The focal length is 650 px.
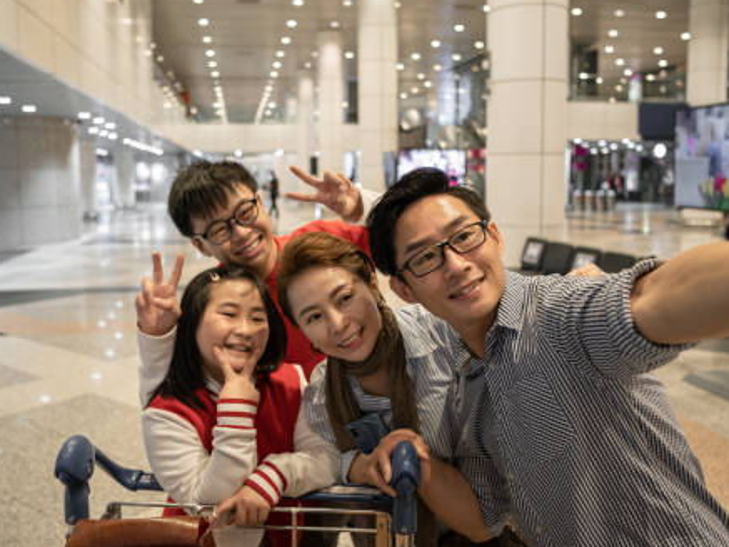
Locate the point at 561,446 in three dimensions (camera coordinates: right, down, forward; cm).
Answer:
(42, 37, 140)

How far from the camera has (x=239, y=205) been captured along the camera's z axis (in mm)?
2613

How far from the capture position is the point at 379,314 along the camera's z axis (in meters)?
1.90

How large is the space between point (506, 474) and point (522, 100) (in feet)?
28.9

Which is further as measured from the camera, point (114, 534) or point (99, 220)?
point (99, 220)

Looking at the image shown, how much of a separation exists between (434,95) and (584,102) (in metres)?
17.9

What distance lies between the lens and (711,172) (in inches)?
393

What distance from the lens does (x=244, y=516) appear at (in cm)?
165

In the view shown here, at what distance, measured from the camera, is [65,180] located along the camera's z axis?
61.5ft

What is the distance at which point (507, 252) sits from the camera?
10086 mm

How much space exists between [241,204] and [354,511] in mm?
1385

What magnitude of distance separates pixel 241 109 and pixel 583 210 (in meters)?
35.9

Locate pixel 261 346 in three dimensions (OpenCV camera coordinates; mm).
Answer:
(-321, 224, 2002)

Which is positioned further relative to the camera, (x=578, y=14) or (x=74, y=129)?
(x=578, y=14)

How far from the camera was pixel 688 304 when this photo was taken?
1.03m

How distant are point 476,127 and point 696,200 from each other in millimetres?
6775

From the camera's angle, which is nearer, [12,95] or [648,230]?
[12,95]

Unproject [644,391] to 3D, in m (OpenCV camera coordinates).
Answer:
(0.61, 0.25, 1.44)

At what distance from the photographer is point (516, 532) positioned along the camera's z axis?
2.18 metres

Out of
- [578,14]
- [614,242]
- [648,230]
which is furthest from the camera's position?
[578,14]

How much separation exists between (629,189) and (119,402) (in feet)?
148

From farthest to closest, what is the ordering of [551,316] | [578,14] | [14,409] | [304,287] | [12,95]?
1. [578,14]
2. [12,95]
3. [14,409]
4. [304,287]
5. [551,316]

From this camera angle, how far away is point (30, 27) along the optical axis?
32.3 feet
